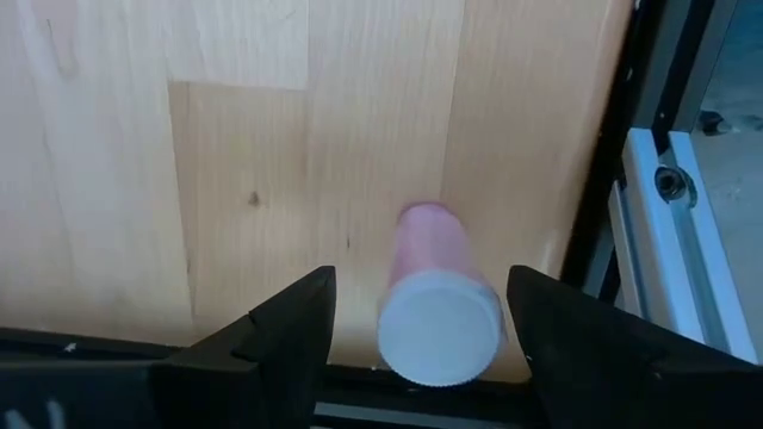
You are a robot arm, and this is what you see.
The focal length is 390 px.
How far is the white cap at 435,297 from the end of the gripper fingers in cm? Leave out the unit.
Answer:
3.0
